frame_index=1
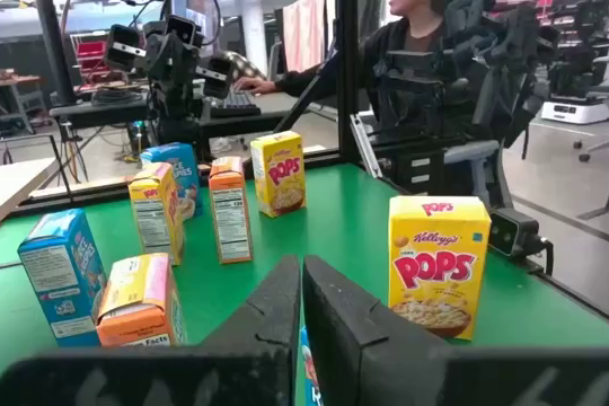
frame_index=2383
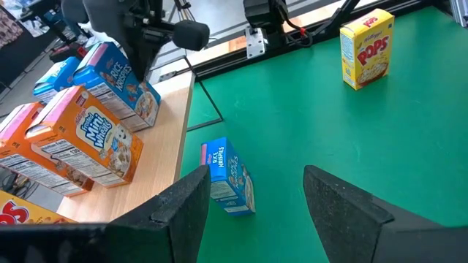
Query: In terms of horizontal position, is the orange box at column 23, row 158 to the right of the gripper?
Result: no
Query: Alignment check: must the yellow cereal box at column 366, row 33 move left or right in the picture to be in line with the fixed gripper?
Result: left
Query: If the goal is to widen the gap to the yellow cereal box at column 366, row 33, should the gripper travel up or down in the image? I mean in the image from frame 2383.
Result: down
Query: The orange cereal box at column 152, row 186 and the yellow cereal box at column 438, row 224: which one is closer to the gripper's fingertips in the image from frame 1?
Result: the yellow cereal box
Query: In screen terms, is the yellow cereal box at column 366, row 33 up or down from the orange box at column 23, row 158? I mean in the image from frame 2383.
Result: up
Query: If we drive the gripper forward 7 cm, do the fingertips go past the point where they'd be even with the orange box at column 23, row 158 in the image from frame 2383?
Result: no
